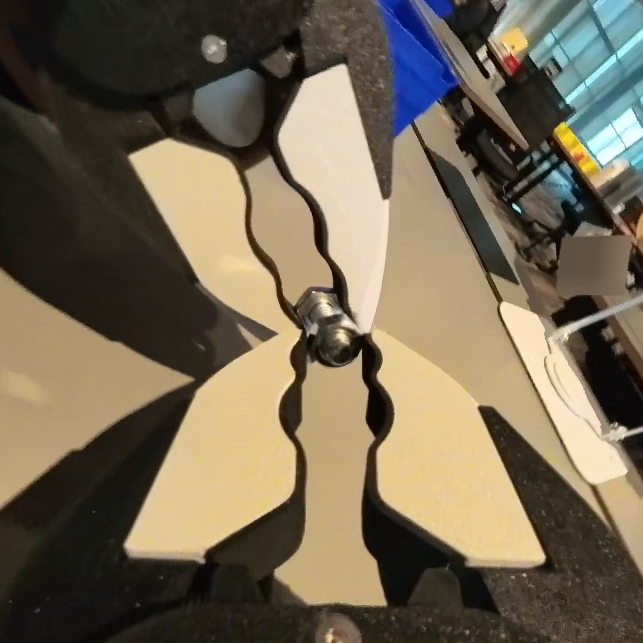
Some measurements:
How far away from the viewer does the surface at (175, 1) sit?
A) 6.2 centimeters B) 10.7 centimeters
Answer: B)
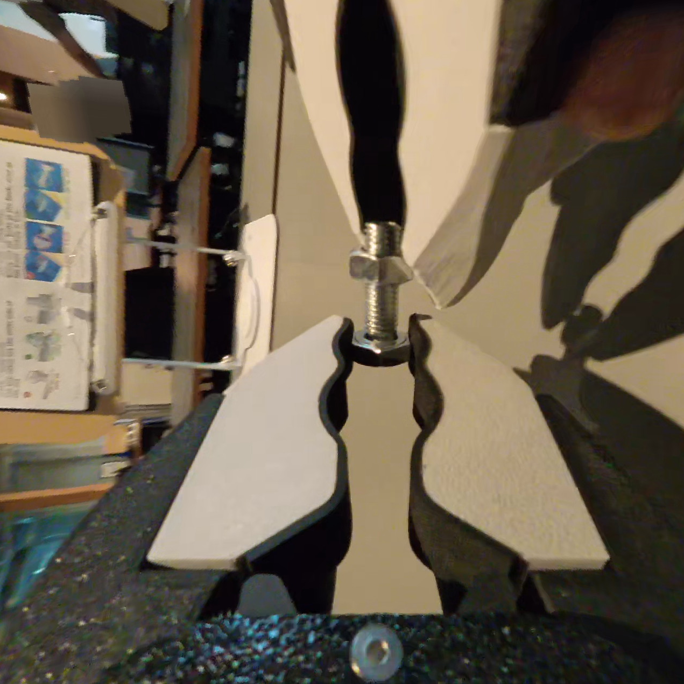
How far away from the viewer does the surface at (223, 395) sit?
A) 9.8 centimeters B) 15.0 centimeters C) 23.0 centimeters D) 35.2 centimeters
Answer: A)
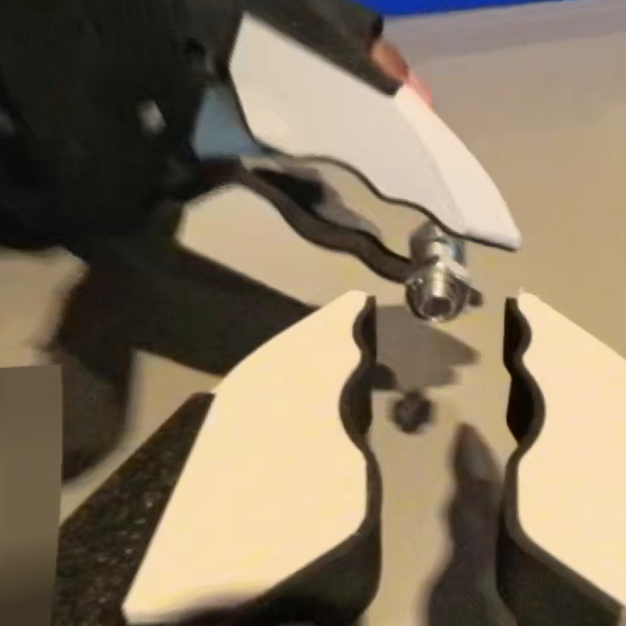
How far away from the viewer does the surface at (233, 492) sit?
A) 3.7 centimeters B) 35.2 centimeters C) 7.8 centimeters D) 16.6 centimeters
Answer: C)
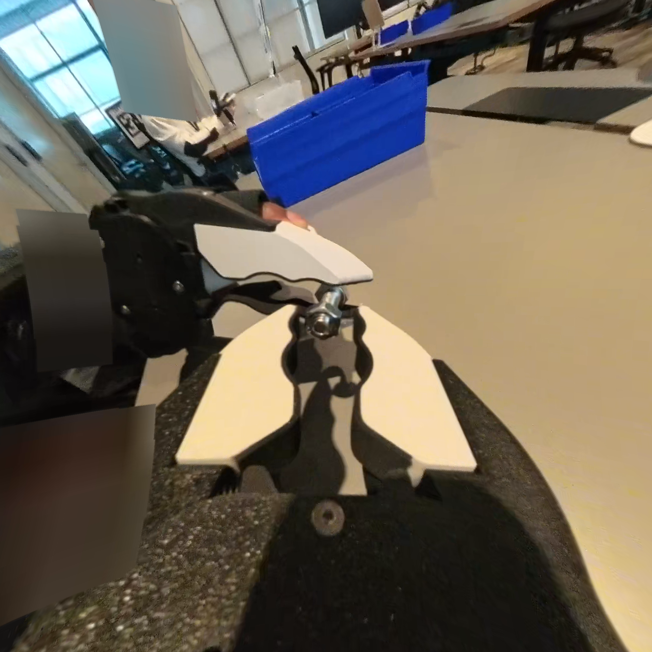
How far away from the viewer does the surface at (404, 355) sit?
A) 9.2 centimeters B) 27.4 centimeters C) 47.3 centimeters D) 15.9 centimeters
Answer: A)
